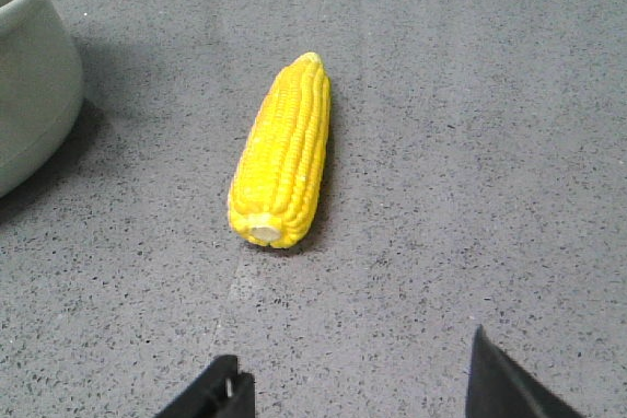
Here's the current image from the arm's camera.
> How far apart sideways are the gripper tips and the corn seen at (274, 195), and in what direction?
About 4.4 centimeters left, I think.
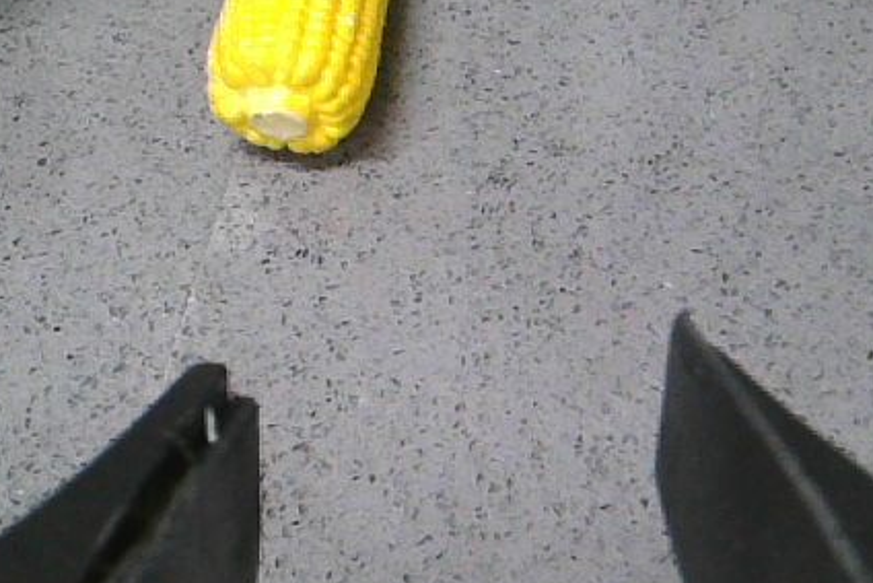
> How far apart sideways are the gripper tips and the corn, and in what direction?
About 4.3 centimeters left, I think.
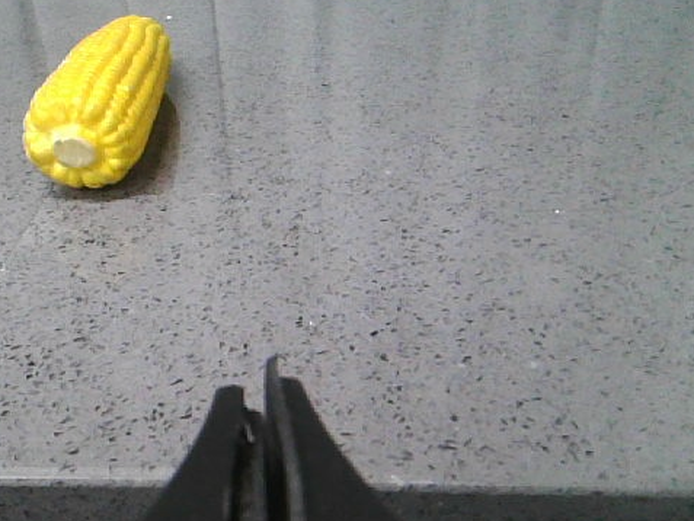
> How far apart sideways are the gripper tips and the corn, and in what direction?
About 6.7 centimeters left, I think.
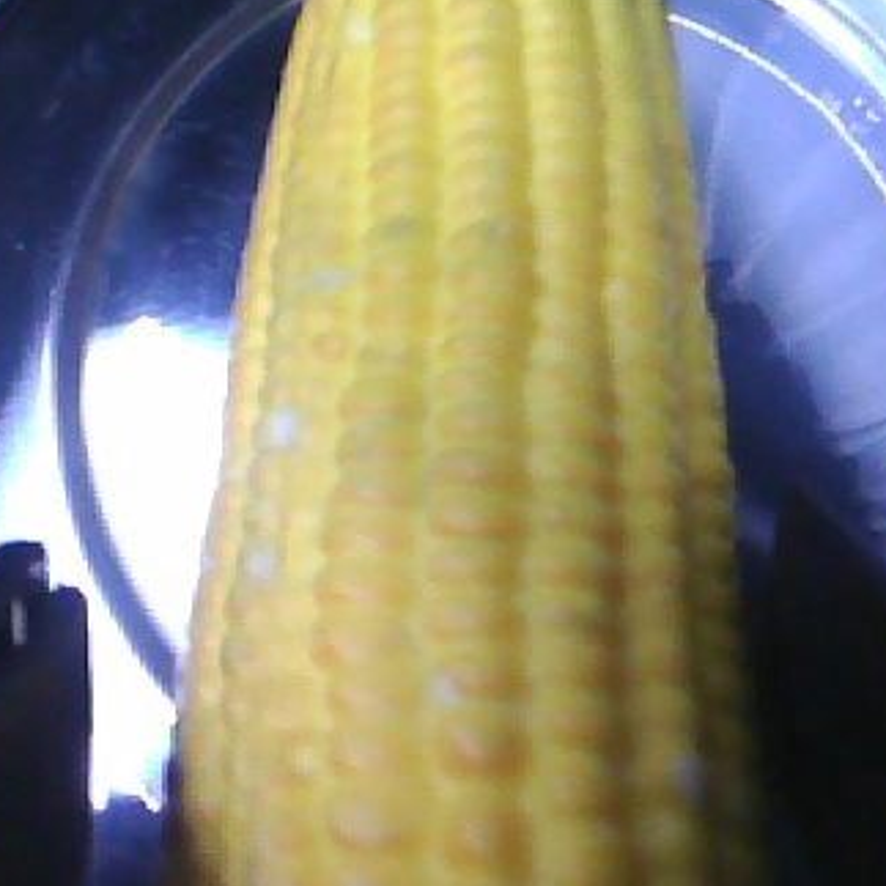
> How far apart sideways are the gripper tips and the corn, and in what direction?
About 0.2 centimeters right, I think.
